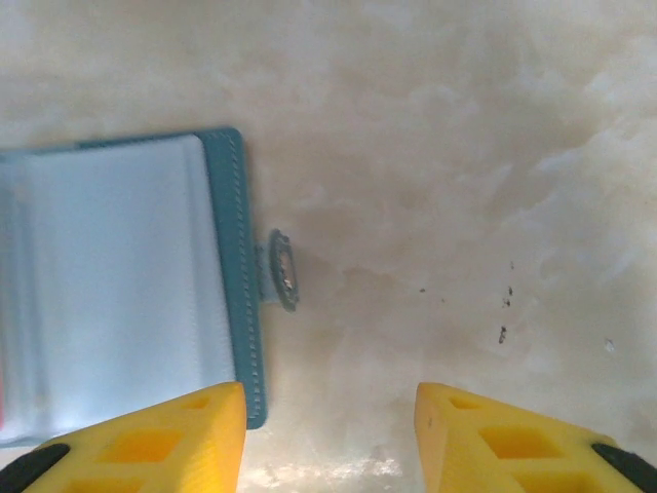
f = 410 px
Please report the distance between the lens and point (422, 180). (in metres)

Looks like 0.147 metres.

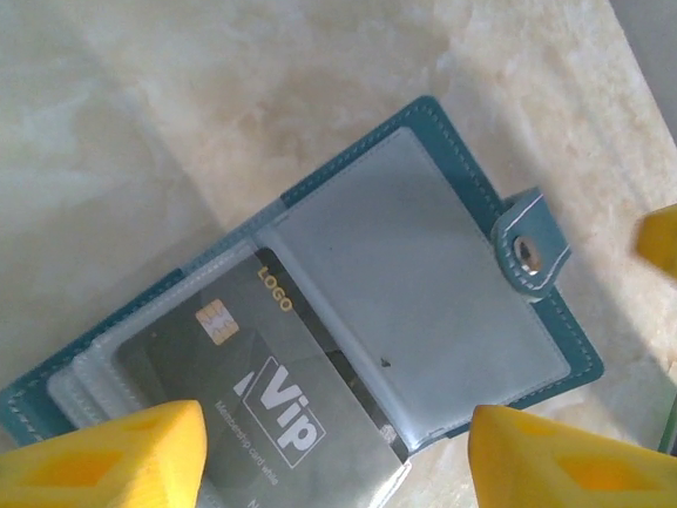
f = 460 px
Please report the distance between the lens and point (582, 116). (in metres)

Looks like 0.342 metres.

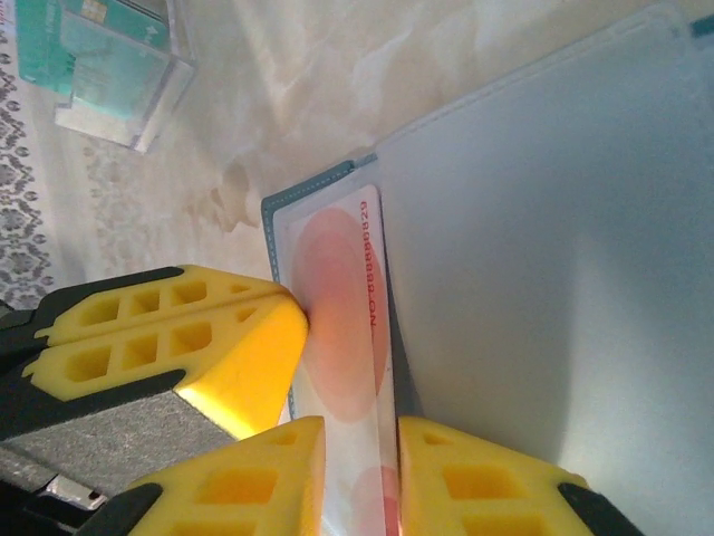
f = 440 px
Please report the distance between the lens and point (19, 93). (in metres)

Looks like 0.587 metres.

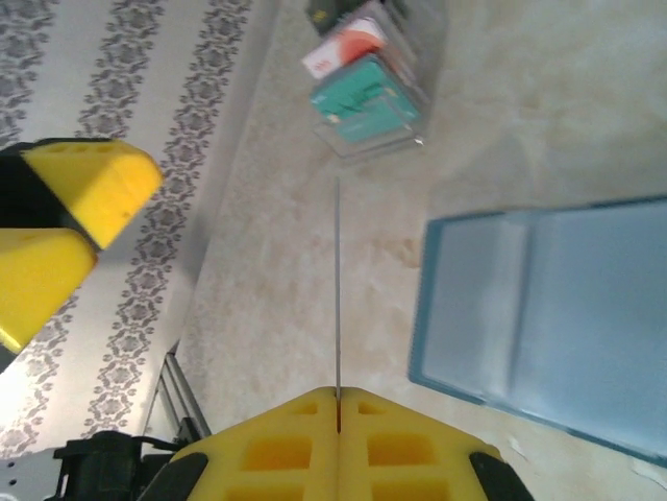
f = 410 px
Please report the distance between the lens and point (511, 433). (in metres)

Looks like 0.199 metres.

